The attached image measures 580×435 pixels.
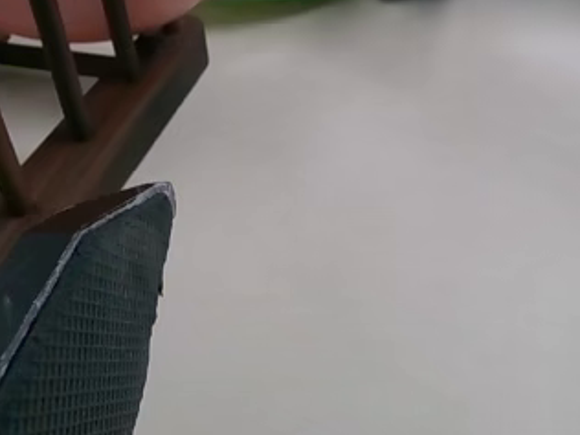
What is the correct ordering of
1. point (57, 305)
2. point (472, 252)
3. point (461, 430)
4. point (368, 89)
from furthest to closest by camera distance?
point (368, 89) → point (472, 252) → point (461, 430) → point (57, 305)

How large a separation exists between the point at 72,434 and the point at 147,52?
0.242 m

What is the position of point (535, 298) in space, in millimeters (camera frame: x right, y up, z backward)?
(71, -24, -209)

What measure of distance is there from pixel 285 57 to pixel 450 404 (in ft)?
0.590

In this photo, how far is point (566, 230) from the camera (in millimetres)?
228

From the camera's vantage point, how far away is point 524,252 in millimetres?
222

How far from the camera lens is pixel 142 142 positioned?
0.880 feet

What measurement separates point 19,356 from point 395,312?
6.04 inches

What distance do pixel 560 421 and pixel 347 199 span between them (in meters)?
0.099

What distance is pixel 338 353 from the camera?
19.9cm

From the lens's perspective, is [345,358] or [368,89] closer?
[345,358]

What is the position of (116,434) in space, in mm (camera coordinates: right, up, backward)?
(-18, -23, -83)

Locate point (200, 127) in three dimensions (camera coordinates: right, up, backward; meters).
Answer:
(-0.033, 0.034, -0.278)

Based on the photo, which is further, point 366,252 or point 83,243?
point 366,252

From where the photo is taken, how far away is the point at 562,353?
19.4 cm

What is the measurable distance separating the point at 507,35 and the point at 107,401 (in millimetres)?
289

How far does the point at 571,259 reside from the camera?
0.219 meters

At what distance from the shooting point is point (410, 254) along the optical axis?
22.4cm

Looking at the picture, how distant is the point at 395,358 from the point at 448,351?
0.015 metres

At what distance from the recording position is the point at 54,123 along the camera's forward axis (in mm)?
289

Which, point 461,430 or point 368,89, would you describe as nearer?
point 461,430

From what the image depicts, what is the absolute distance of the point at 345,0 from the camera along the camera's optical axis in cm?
35.5

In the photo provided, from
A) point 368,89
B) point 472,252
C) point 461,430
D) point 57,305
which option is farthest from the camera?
point 368,89
